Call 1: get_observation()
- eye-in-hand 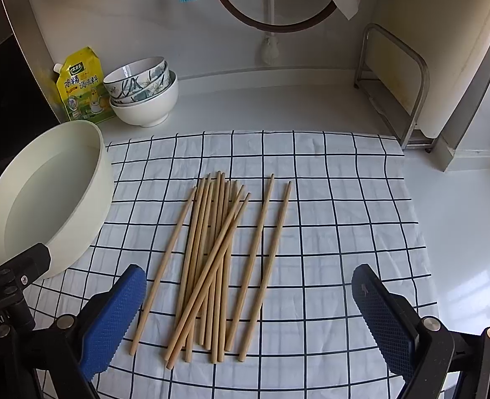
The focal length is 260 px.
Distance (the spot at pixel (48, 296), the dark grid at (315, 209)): 408 mm
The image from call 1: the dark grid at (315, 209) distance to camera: 329 mm
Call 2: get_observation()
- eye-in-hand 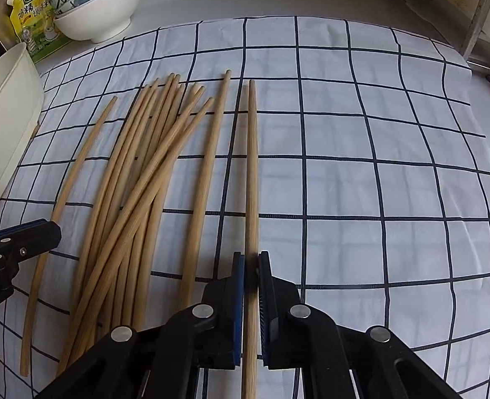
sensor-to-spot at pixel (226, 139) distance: 171 mm
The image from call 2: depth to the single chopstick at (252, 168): 153 mm
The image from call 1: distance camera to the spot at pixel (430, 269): 261 mm
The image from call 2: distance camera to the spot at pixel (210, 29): 205 mm
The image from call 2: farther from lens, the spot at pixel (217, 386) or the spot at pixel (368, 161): the spot at pixel (368, 161)
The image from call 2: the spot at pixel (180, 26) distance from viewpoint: 213 mm
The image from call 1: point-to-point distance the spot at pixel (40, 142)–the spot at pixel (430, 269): 686 mm
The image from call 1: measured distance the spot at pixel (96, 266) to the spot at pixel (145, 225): 93 mm
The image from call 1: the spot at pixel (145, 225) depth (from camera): 336 mm
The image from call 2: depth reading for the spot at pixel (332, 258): 130 mm
